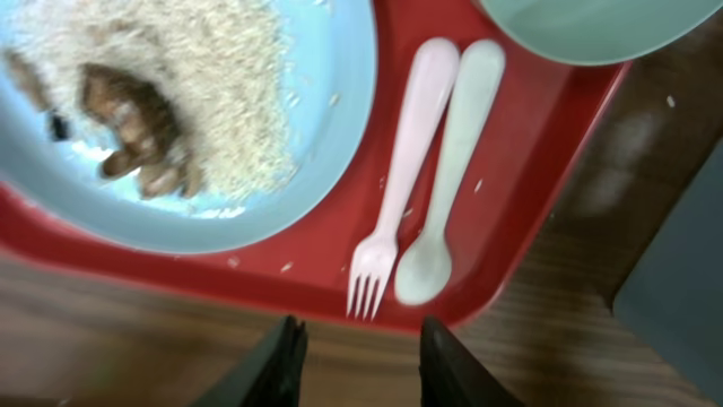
(1) i need the depth for the plate @ [328, 113]
Solution: 18.8 centimetres
(2) farther from camera: the spot at [482, 43] than the spot at [263, 269]?
Solution: no
(3) Work out how far the white fork @ [401, 192] is from the camera's viewpoint.
Solution: 20.6 centimetres
(4) Is the spot at [57, 94] nearer to the point the photo was taken from than the spot at [603, 166]?
Solution: yes
(5) Estimate the camera's range to the spot at [501, 166].
Solution: 20.8 centimetres
(6) Estimate depth: the spot at [380, 71].
Solution: 18.2 centimetres
(7) At what distance from the camera does the spot at [687, 35] appear?
Solution: 18.7 centimetres
(8) How much is the distance from the plate @ [328, 113] to the white fork @ [401, 192]?
Solution: 5.9 centimetres
